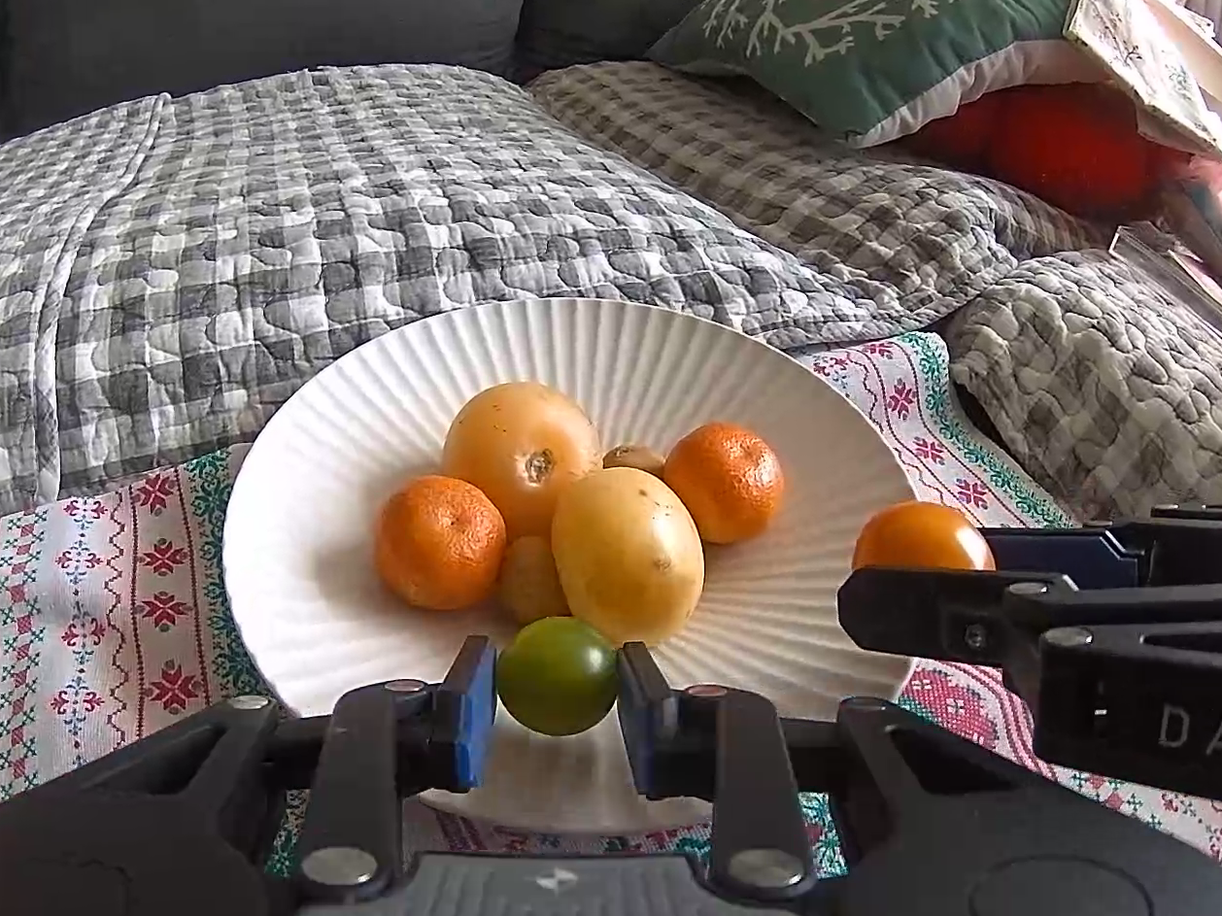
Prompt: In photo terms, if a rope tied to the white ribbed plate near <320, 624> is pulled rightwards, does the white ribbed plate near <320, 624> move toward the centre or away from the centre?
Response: toward the centre

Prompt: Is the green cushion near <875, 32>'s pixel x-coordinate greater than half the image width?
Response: yes

